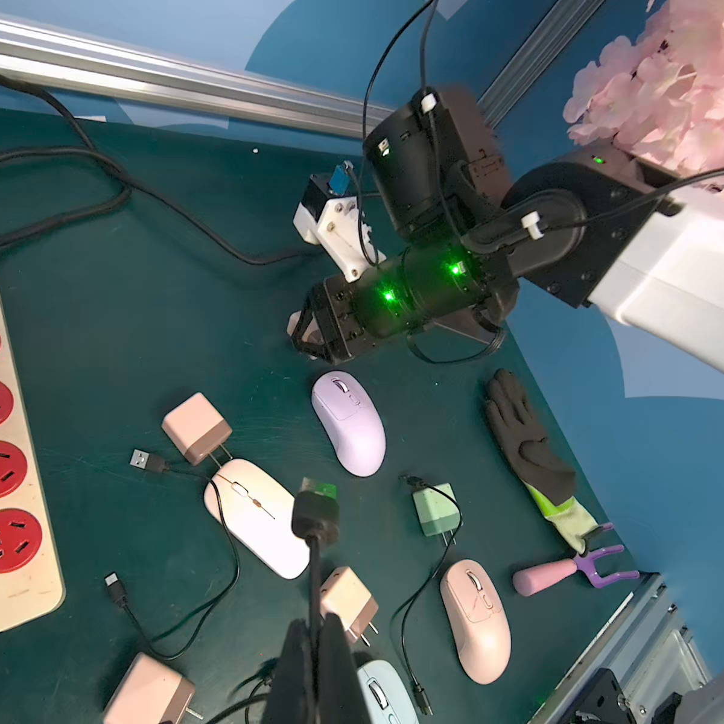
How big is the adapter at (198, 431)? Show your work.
Physical size ≈ 4.4 cm
Endpoints: (178, 406), (213, 449)
Size in pixels = √((213 - 178)² + (449 - 406)²) = 55 px
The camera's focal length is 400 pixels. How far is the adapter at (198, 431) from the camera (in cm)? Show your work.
Distance = focal length × physical size / size in pixels = 400 × 4.4 / 55 = 32.0 cm
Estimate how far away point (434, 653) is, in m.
0.394
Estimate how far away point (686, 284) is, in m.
0.185
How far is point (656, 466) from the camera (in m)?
0.585
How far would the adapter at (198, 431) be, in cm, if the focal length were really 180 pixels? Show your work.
Distance = focal length × physical size / size in pixels = 180 × 4.4 / 55 = 14.4 cm
